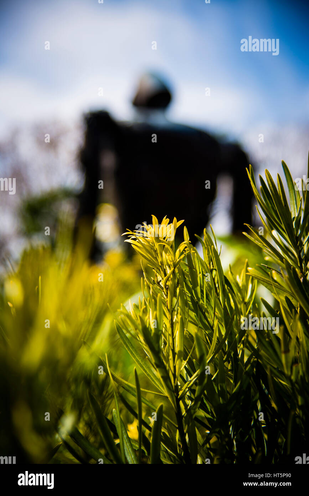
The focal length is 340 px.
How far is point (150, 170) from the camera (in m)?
4.564
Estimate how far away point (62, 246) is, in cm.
119.1
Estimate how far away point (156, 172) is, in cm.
458.5
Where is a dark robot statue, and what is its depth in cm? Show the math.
Pixel: (158, 166)
Edge pixels: (83, 145), (250, 193)
Size in the image = √((250 - 83)² + (193 - 145)²) = 174 px
True size ≈ 235.0 cm
Depth = focal length × true size / size in the image = 340 × 235.0 / 174 = 459.2 cm
